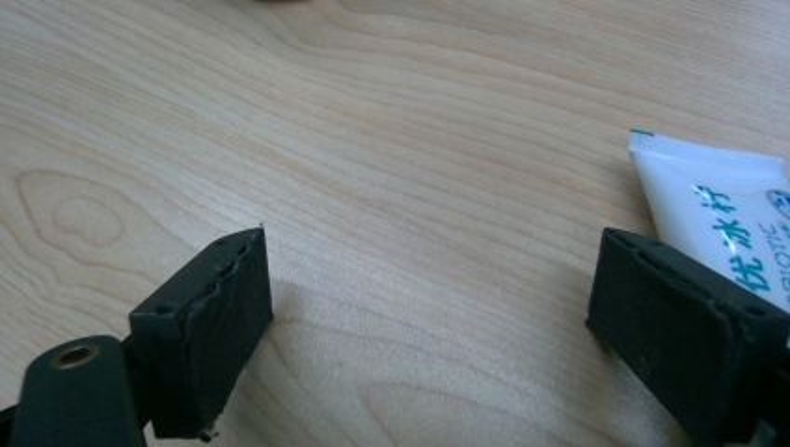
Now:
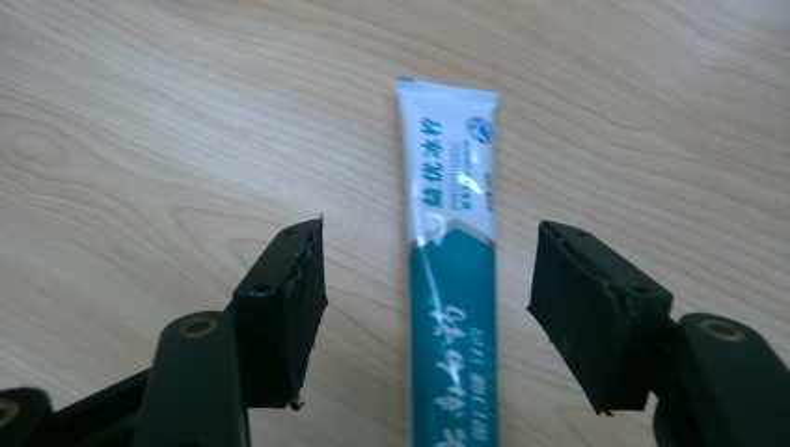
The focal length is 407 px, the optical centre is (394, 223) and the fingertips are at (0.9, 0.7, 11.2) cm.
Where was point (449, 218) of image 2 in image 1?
out of view
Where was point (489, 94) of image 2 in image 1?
[771, 158]
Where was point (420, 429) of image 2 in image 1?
out of view
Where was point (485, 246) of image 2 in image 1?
out of view
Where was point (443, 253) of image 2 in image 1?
out of view
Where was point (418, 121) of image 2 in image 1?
[689, 191]
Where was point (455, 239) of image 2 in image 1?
out of view
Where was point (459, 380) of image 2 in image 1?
out of view
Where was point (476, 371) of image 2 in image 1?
out of view
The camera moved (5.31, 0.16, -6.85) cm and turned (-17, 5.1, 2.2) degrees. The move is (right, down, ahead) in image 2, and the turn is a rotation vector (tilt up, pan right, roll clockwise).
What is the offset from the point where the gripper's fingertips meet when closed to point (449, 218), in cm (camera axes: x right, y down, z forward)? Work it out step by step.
In image 1: out of view, so can't triangulate
Depth by eye ~ 15.7 cm
Right of the camera = (x - centre x) * depth / focal length = (449 - 394) * 15.7 / 407 = 2.1 cm
Down from the camera = (y - centre y) * depth / focal length = (218 - 223) * 15.7 / 407 = -0.2 cm
From the fingertips = (right, down, depth) - fingertips = (2.1, -0.2, 15.7) - (0.9, 0.7, 11.2) = (1.2, -0.9, 4.5) cm
Between the fingers? no
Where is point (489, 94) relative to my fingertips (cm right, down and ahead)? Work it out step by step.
In image 1: (771, 158)
Lens distortion: small
Corrected for the turn = (771, 158) rotated by (17, -5.1, -2.2) degrees = (736, 20)
Parallax in x = 736 - 489 = 247 px
Pixels from centre = 736 - 394 = 342 px
Depth = (focal length * move right - pixels from centre * move ahead) / parallax = (407 * 5.31 - 342 * (-6.85)) / 247 = (2161.17 - (-2342.7)) / 247 = 4503.87 / 247 = 18.2 cm
Right of the camera = (x - centre x) * depth / focal length = (489 - 394) * 18.2 / 407 = 4.2 cm
Down from the camera = (y - centre y) * depth / focal length = (94 - 223) * 18.2 / 407 = -5.8 cm
From the fingertips = (right, down, depth) - fingertips = (4.2, -5.8, 18.2) - (0.9, 0.7, 11.2) = (3.3, -6.5, 7.0) cm
Between the fingers? no
